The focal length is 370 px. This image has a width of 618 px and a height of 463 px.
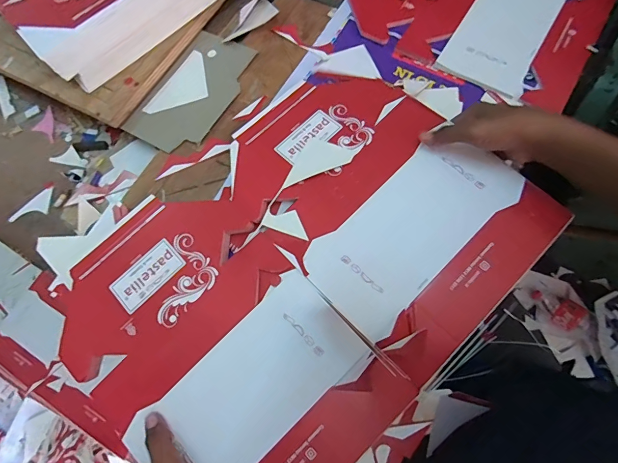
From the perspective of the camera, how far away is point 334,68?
566 millimetres

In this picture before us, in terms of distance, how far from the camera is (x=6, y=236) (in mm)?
570

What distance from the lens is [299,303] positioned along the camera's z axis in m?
0.426

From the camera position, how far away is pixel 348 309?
415 millimetres

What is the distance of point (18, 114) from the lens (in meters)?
0.664

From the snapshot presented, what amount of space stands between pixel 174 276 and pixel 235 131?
0.224 m

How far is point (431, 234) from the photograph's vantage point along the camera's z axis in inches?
17.27

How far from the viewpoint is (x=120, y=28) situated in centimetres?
56.2

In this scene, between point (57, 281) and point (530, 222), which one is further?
point (57, 281)

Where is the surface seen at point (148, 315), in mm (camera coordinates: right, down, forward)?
(-189, 99, 443)

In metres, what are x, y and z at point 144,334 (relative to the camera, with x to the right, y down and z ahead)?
(-0.191, 0.120, 0.437)

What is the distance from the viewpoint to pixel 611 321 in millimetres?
1100

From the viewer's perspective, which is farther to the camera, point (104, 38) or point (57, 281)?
point (104, 38)

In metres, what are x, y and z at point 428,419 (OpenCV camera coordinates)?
(0.122, 0.192, 0.379)

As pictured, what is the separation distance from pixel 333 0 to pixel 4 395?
1.450 meters

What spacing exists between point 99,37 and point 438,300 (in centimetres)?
59.3

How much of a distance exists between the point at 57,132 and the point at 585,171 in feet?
2.515

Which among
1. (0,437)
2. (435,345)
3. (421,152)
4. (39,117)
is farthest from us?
(0,437)

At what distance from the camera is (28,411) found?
115.4cm

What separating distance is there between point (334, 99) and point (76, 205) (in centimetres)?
40.3

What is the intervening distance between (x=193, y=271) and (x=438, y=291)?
28.8 centimetres

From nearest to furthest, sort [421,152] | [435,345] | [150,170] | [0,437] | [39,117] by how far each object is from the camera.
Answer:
[435,345], [421,152], [150,170], [39,117], [0,437]
